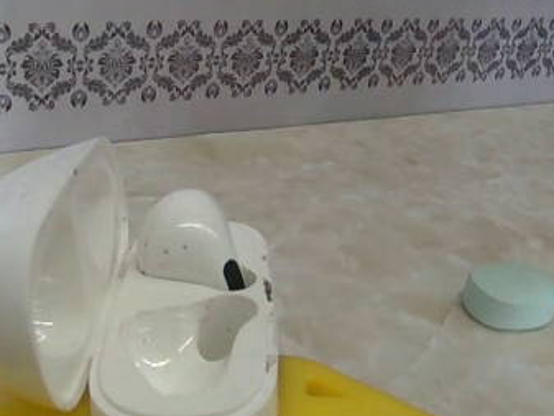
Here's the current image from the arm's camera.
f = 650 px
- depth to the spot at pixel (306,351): 14.8 in.
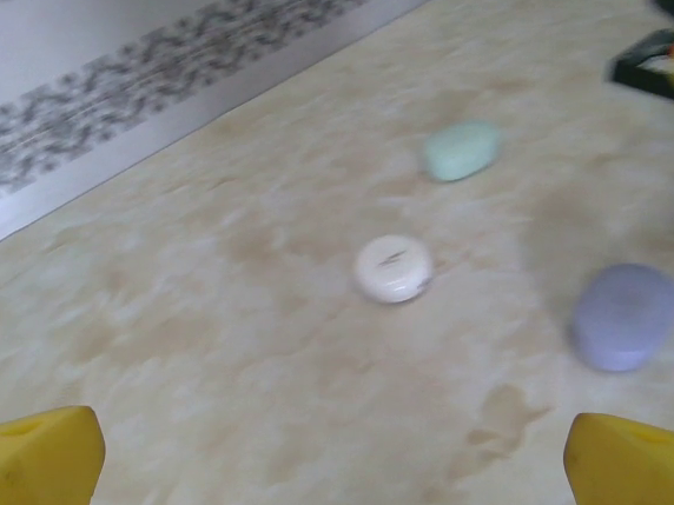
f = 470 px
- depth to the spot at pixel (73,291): 14.5 in.
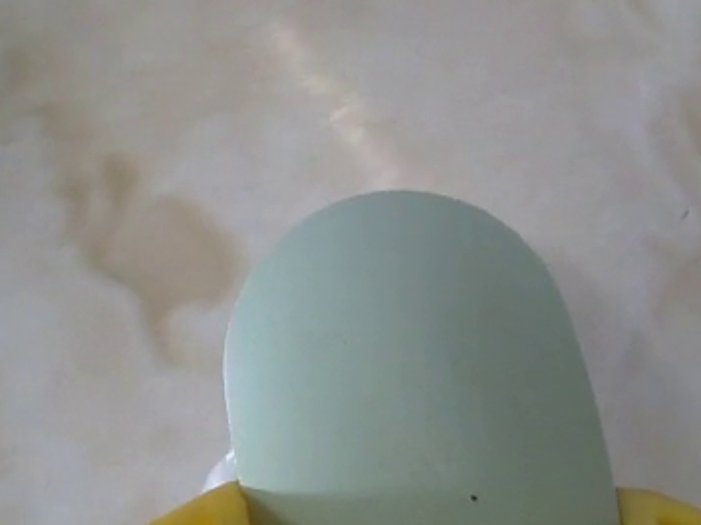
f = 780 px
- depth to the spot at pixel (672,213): 5.3 in.
